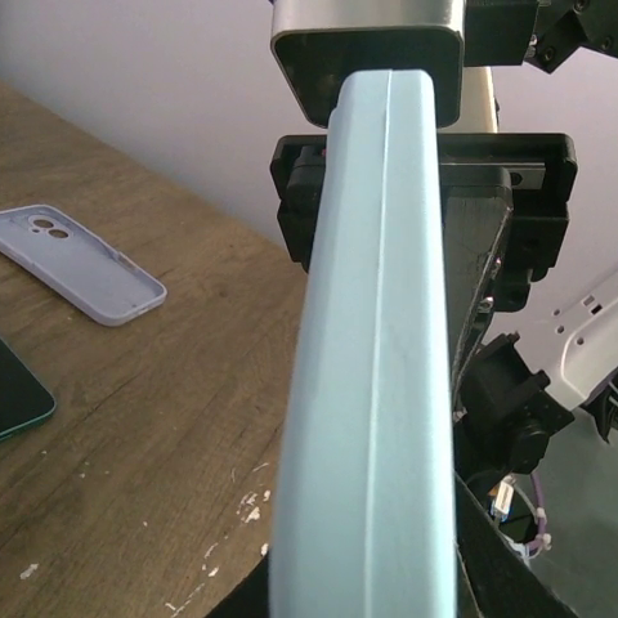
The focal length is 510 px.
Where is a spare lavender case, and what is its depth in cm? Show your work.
Position in the image: (71, 264)
Opposite edges: (2, 211), (143, 312)
Span in the image = √((143 - 2)² + (312 - 211)²) = 173 px
Actual span ≈ 15.6 cm
Distance = focal length × actual span / span in the image = 510 × 15.6 / 173 = 46.0 cm
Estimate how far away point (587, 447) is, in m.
0.679
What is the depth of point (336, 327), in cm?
7.1
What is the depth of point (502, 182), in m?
0.154
